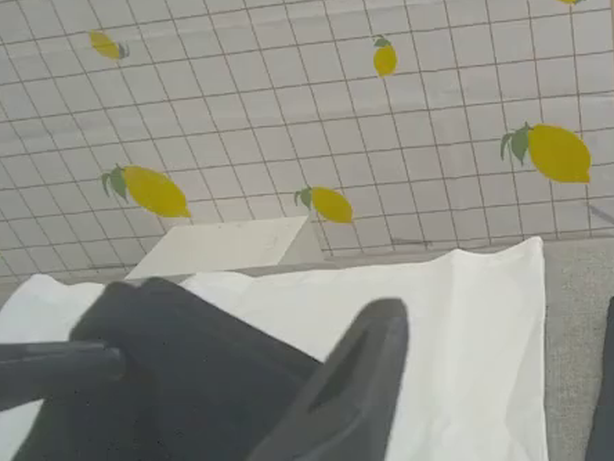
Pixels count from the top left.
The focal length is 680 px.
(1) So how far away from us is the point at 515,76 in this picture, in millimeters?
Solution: 792 mm.
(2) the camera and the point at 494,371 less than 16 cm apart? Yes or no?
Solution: No.
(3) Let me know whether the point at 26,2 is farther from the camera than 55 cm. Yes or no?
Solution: Yes.
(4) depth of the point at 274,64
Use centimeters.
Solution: 89.6 cm.
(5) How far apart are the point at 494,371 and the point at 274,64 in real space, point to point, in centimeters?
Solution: 65.9 cm.
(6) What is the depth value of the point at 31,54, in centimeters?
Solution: 100.4 cm.
